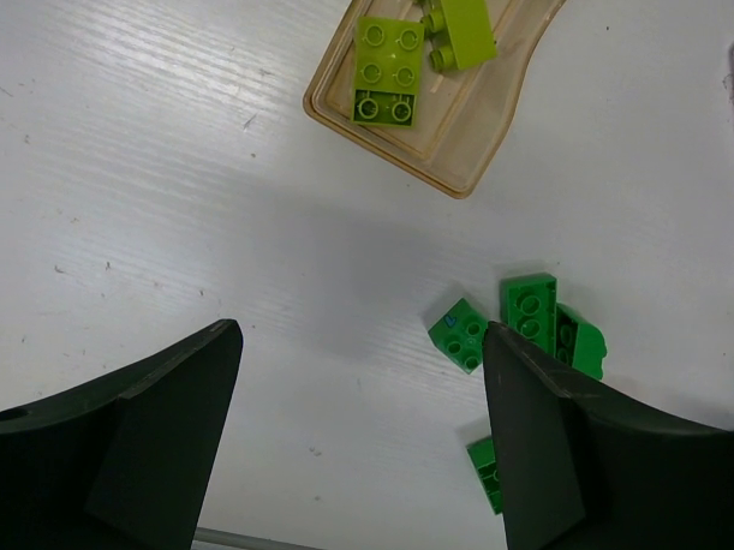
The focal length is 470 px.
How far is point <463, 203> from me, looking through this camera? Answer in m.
About 0.271 metres
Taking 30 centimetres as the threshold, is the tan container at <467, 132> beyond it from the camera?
No
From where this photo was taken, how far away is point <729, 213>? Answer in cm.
About 29.3 centimetres
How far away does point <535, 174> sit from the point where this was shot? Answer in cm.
About 27.0 centimetres
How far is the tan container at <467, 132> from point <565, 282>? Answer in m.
About 0.114 metres
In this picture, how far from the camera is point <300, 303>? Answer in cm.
About 28.0 centimetres
